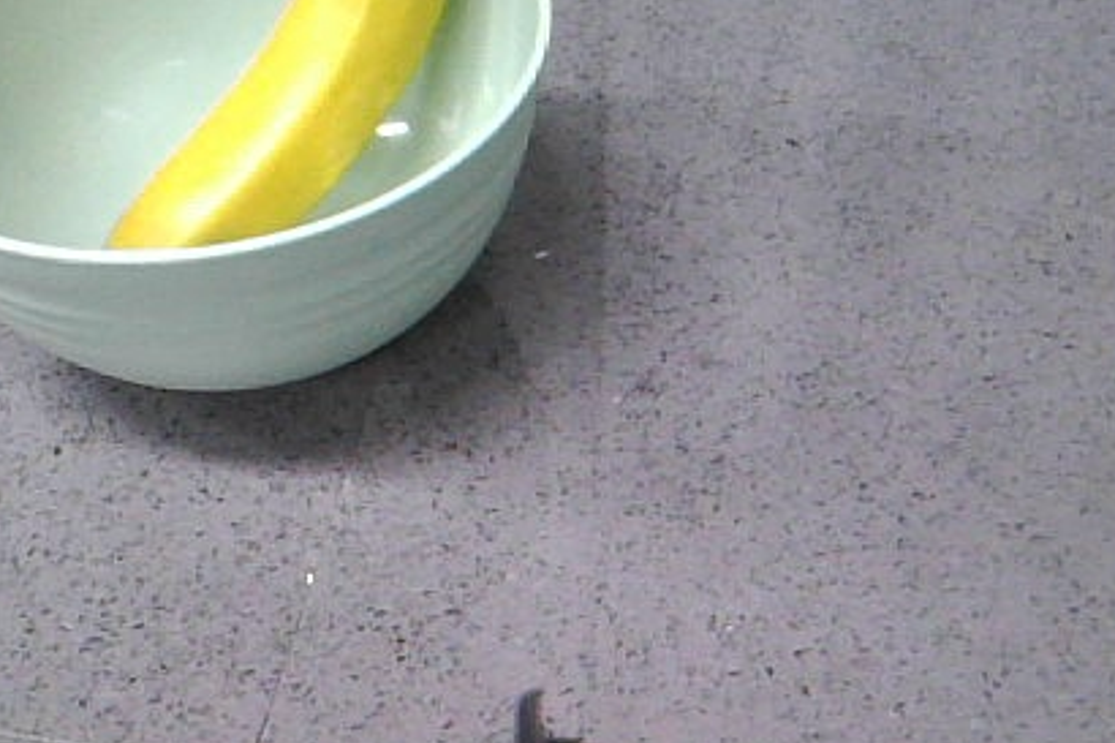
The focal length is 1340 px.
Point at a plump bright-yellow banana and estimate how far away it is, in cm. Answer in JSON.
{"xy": [286, 74], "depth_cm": 40.5}
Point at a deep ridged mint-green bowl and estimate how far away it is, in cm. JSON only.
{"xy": [314, 273], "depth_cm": 32.9}
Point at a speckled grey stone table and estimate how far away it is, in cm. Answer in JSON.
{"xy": [928, 439], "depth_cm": 39.5}
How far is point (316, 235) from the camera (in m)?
0.318
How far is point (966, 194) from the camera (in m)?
0.463
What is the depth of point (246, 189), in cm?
39.9
